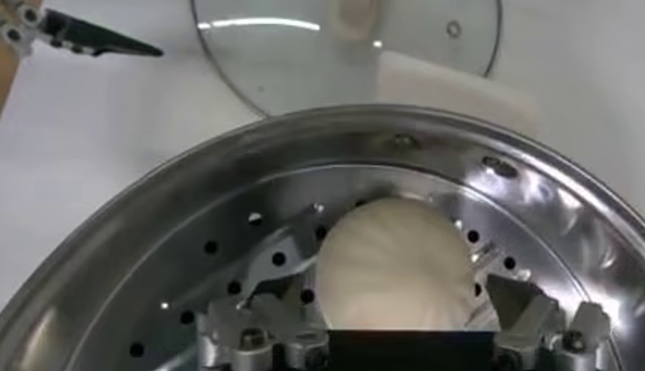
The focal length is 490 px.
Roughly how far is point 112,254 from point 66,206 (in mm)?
180

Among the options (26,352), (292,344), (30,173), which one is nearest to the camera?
(292,344)

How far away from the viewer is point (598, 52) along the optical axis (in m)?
0.455

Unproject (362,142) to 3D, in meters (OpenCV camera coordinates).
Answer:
(0.021, -0.022, 0.249)

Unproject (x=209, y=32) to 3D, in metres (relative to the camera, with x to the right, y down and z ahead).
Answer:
(-0.095, -0.131, 0.424)

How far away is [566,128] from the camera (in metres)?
0.435

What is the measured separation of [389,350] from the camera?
152mm

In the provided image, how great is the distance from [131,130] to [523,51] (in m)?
0.357

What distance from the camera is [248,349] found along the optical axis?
5.66 inches

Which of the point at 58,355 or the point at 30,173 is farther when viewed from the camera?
the point at 30,173

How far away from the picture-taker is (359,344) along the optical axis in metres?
0.156

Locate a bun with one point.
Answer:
(391,268)

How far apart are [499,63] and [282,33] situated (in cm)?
20.3

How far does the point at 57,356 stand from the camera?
0.231 meters

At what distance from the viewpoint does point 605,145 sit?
0.435m

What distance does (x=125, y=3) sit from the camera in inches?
16.73

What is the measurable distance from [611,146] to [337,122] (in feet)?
1.076

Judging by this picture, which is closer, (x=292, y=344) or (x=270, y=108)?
(x=292, y=344)
